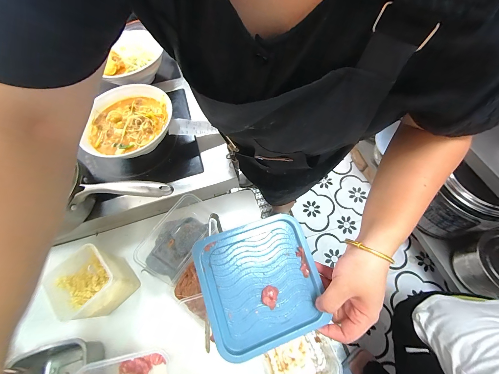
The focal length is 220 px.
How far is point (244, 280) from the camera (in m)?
0.28
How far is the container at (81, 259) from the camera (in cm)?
41.6
